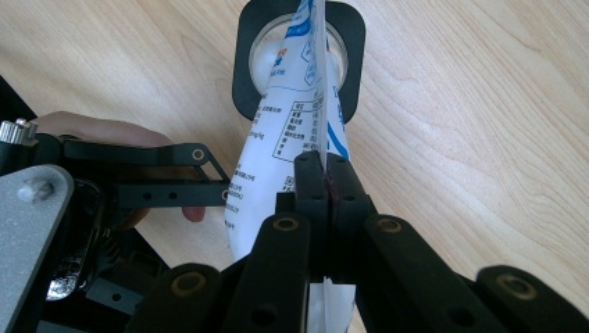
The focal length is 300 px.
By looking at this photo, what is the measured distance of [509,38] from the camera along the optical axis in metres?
0.252

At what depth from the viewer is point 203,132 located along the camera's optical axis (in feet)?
0.842

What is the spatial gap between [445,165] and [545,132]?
0.090 metres

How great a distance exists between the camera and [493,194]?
0.856ft

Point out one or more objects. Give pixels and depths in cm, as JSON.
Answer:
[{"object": "black-rimmed cup", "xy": [353, 63], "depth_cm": 17.3}]

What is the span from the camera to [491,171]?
0.259 m

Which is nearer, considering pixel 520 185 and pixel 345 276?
pixel 345 276

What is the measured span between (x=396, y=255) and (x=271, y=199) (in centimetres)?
7.9

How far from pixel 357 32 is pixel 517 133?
0.184 m

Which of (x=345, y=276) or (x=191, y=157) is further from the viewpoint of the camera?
(x=191, y=157)

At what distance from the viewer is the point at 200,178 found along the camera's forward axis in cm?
14.5

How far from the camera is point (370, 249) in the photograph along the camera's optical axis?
0.069m

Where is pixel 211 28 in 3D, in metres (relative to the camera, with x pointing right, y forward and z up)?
(-0.069, 0.251, 0.115)

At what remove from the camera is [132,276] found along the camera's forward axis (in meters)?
0.138

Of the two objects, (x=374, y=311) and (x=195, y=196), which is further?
(x=195, y=196)

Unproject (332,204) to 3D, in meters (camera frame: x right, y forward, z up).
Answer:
(0.010, 0.081, -0.010)

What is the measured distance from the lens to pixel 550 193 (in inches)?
10.27

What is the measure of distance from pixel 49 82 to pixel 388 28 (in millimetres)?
290
